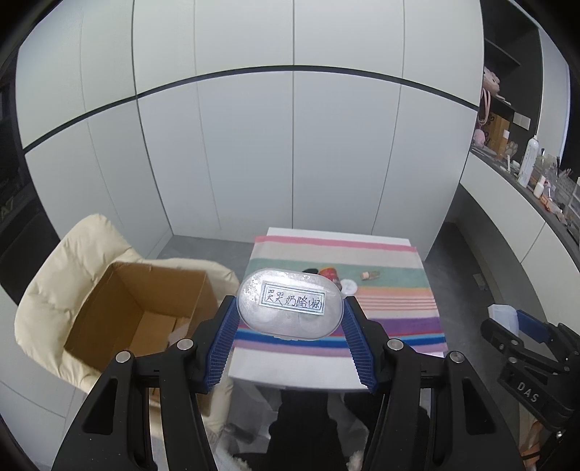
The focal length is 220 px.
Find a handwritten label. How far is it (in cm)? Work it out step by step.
Location: (278, 296)
Endpoints: (261, 293), (324, 303)
Apparent span = sqrt((324 - 261)^2 + (303 - 293)^2) = 64 px
Actual span: about 3.6 cm
Depth = focal length * actual span / apparent span = 220 * 3.6 / 64 = 12.4 cm
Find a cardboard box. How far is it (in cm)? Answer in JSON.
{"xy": [137, 303], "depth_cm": 55.0}
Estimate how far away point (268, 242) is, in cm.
77.0
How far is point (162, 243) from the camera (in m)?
1.413
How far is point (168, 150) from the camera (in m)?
1.070
